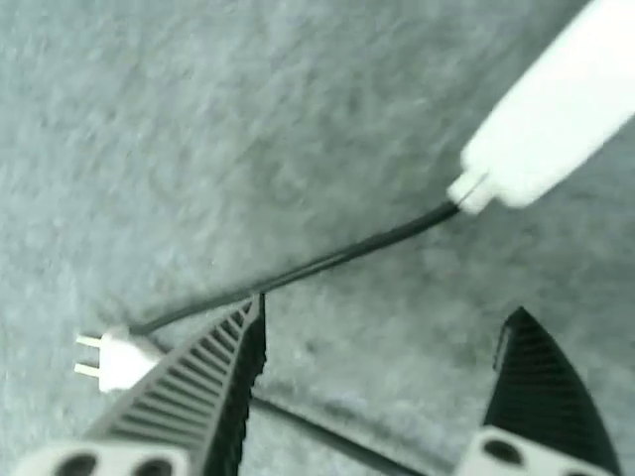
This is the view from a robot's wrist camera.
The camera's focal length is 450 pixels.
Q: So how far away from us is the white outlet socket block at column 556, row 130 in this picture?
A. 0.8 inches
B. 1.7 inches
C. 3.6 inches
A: C. 3.6 inches
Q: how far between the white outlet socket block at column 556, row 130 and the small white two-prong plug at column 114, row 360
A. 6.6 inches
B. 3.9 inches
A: A. 6.6 inches
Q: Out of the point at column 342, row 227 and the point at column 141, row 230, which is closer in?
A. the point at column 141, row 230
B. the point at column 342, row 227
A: B. the point at column 342, row 227
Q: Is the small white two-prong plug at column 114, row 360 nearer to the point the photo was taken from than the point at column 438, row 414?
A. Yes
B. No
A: B. No
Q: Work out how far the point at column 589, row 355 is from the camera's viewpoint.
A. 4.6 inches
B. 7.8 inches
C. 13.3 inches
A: A. 4.6 inches
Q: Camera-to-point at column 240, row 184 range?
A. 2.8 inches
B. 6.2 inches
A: B. 6.2 inches
